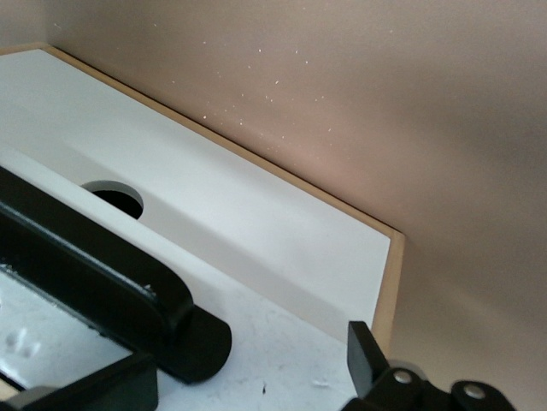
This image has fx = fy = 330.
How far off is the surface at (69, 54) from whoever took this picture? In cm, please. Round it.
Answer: 28
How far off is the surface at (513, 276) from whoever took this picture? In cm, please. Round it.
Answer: 23
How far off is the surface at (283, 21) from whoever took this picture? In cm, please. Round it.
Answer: 20
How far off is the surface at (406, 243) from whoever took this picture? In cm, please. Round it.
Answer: 25
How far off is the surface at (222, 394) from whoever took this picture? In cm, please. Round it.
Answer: 12
